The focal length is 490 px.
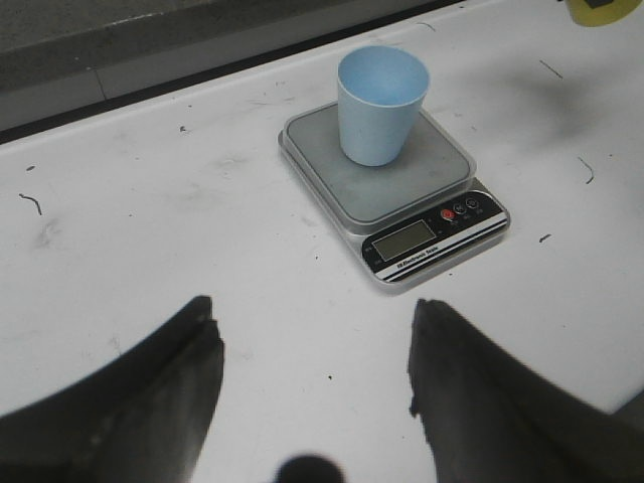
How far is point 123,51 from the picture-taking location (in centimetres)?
48.4

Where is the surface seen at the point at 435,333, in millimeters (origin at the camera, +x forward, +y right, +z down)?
(104, 24, 24)

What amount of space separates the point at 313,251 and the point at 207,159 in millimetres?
151

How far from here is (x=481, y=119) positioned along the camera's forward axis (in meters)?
0.551

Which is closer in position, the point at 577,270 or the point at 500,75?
the point at 577,270

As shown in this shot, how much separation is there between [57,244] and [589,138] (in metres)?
0.540

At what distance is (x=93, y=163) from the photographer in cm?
48.5

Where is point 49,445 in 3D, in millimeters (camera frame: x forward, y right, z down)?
(62, -34, 28)

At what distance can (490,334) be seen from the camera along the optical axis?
398 mm

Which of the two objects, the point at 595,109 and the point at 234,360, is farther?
the point at 595,109

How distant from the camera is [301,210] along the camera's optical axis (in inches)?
18.22

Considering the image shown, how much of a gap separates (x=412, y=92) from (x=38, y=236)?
344 mm

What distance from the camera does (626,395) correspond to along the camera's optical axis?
37.3 centimetres

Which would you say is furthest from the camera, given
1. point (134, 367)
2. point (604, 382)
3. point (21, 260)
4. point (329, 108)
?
point (329, 108)

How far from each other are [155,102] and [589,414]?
0.540m

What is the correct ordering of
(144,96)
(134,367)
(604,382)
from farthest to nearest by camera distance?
(144,96), (604,382), (134,367)

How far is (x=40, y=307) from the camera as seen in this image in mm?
394

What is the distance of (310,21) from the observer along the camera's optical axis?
1.933 ft

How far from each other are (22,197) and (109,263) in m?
0.116

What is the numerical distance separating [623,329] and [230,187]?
361mm

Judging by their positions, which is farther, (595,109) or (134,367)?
(595,109)

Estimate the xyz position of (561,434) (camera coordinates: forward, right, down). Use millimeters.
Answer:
(68, 33, 29)

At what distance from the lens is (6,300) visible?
1.299ft
